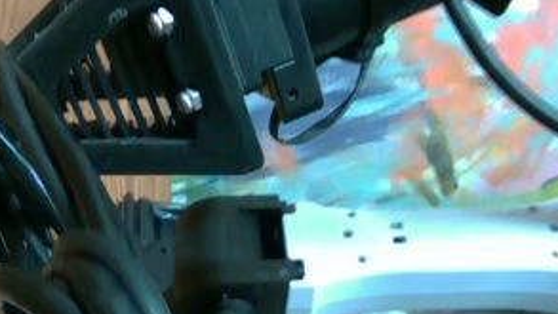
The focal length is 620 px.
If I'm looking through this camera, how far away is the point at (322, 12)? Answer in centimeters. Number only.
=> 21.0
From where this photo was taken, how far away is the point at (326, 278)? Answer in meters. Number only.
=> 0.351
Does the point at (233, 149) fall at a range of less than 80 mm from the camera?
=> No
